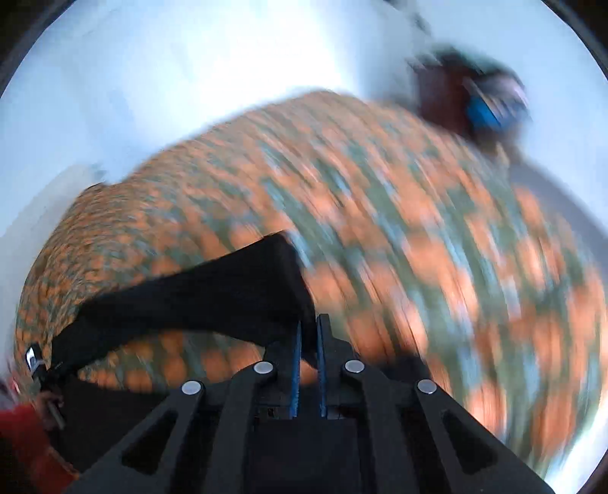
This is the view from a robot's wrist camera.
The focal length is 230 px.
**Question:** How far away does the point at <156, 379> sit from the point where this was shot, in cm? Don't use digits.
**Answer:** twenty-one centimetres

**Question:** In this picture, how far from the camera is the point at <432, 220>, in cm? Don't use digits.
**Answer:** twenty-four centimetres

**Question:** What's farther from the viewpoint: the point at <374, 187> or the point at <490, 137>?
**Answer:** the point at <490, 137>

**Question:** Please report the distance between the lens and the point at <303, 88>. Measure in cm. Don't use digits.
**Answer:** one hundred seventy-five centimetres

**Question:** When you look at this photo, can you tell me which of the two, the point at <442, 360> or the point at <351, 300>, is positioned farther away from the camera that took it?
**Answer:** the point at <351, 300>

**Question:** how far away is the point at <156, 379> from the point at <351, 300>
Measure in cm. Don't use digits.
**Answer:** twenty-five centimetres

